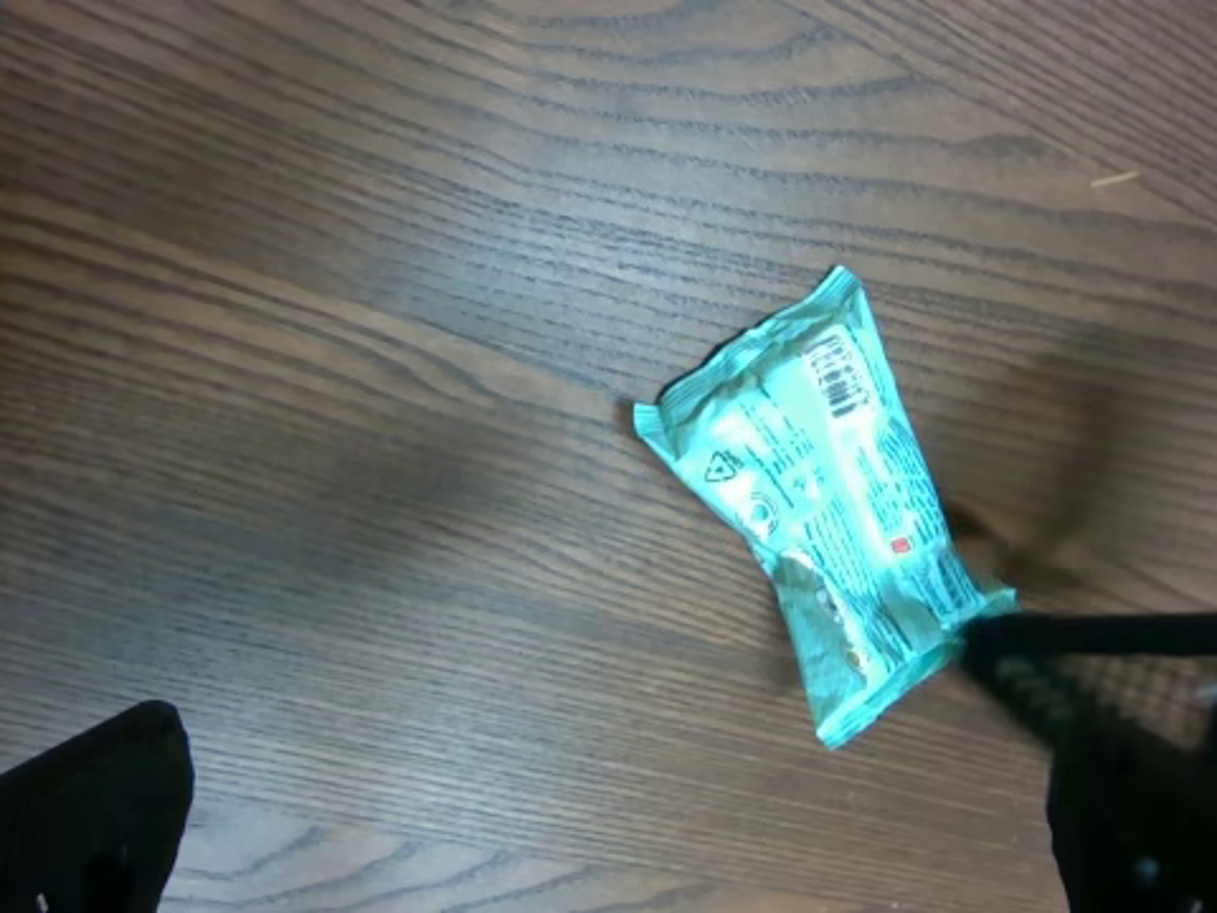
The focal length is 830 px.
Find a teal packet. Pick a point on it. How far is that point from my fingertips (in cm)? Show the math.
Where the fingertips would meet: at (598, 750), depth: about 9.5 cm
Teal packet: at (782, 432), depth: about 25.8 cm
Forward = object depth - fingertip depth = 25.8 - 9.5 = 16.3 cm
Right of the fingertips: about 5.6 cm
Down from the fingertips: about -4.2 cm
Distance = sqrt(forward^2 + right^2 + down^2) = sqrt(16.3^2 + 5.6^2 + (-4.2)^2) = 17.7 cm
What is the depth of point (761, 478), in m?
0.260
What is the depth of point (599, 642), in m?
0.269
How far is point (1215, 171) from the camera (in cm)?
28.4
